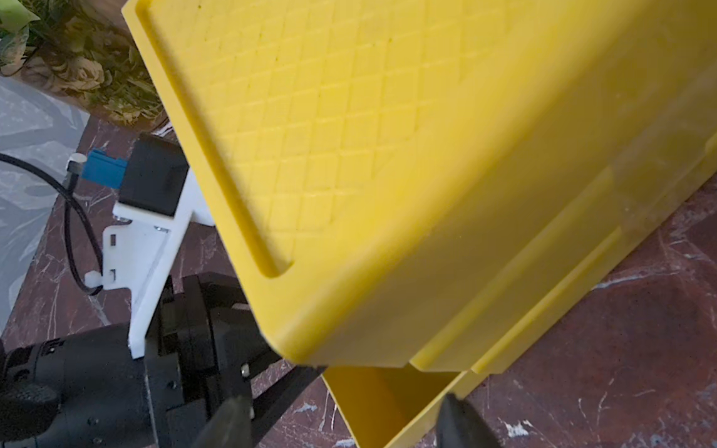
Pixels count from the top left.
Guess how far the surface at (334,16) is from the lens. A rough figure will do. The depth at the surface at (334,16) is 12 cm.
What is the distance between the camera and the surface at (513,5)? A rough figure will do. The depth of the surface at (513,5) is 9 cm.
How far is the surface at (513,5) to the surface at (347,16)? A rough figure will do. The vector from the surface at (513,5) to the surface at (347,16) has a length of 5 cm.
